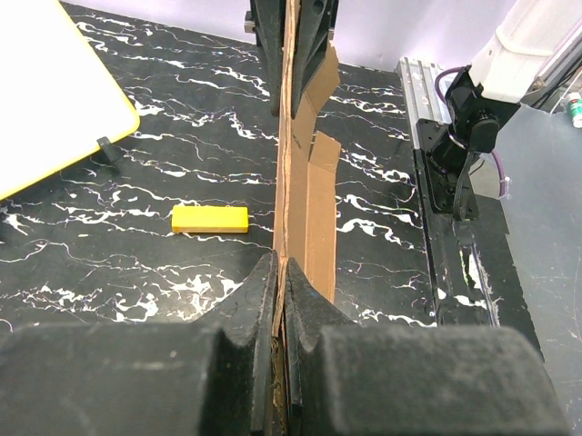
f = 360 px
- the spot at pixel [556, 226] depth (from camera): 21.0 in
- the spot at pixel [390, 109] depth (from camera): 24.6 in
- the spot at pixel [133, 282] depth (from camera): 14.7 in
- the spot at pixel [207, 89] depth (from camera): 22.5 in
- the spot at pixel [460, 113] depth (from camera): 17.9 in
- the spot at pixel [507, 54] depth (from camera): 15.4 in
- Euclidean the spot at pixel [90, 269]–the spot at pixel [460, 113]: 18.8 in
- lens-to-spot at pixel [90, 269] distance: 14.7 in
